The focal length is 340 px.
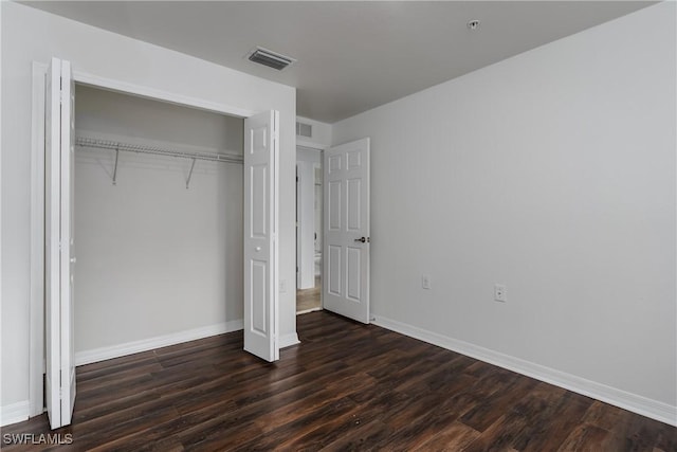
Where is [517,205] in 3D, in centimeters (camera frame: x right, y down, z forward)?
(148, -17, 281)

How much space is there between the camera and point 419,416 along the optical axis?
2.16 metres

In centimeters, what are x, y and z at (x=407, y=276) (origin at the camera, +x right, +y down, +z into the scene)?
(76, 56, 373)

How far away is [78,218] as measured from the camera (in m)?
2.95

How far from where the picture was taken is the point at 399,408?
7.39 feet

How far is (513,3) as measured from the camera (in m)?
2.12

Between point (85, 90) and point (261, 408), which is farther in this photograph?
point (85, 90)

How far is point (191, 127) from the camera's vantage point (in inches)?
141

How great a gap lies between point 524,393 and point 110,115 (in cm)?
412

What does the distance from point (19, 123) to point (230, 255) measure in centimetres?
211

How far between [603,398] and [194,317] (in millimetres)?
3567

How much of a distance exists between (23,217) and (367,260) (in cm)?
302

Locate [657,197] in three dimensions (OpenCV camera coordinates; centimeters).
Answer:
(202, -18, 216)

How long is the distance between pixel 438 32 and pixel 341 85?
1169 mm

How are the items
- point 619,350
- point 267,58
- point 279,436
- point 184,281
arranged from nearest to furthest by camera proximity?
point 279,436, point 619,350, point 267,58, point 184,281

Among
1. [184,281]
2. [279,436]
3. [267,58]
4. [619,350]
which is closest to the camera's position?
[279,436]

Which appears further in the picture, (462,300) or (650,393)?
(462,300)

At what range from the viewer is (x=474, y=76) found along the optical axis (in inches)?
121

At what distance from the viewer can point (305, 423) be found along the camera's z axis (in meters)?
2.07

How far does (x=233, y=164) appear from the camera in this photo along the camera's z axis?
385cm

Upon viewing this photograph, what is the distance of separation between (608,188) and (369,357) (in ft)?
7.39

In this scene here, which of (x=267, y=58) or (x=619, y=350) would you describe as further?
(x=267, y=58)

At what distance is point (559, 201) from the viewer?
8.44 ft
